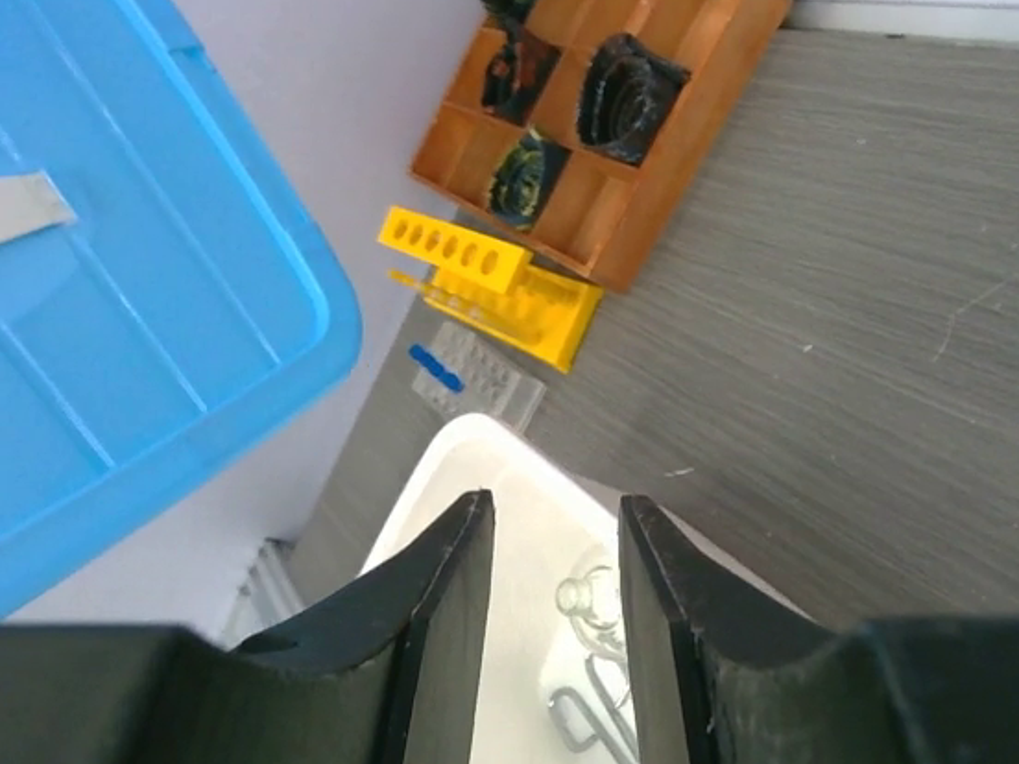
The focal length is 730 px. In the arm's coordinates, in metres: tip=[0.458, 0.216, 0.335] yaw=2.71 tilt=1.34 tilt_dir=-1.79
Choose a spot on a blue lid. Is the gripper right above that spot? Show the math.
Blue lid: at (163, 327)
Spot straight below the gripper: (975, 630)
Error right in the image ~ -0.176 m
Error up in the image ~ 0.095 m
Image right, in the arm's axes = (cos(yaw), sin(yaw)) = (cos(2.71), sin(2.71)) = (-0.908, 0.418)
Image up, in the arm's axes = (-sin(yaw), cos(yaw)) = (-0.418, -0.908)
Move = error right * image right + error up * image up = -0.176 * (-0.908, 0.418) + 0.095 * (-0.418, -0.908) = (0.120, -0.160) m
Target = tip + move = (0.458, 0.216) + (0.120, -0.160) = (0.578, 0.056) m
Length of the move = sqrt(0.120**2 + (-0.160)**2) = 0.200 m
Lined up (within 0.02 m)? 0.200 >= 0.02, so no
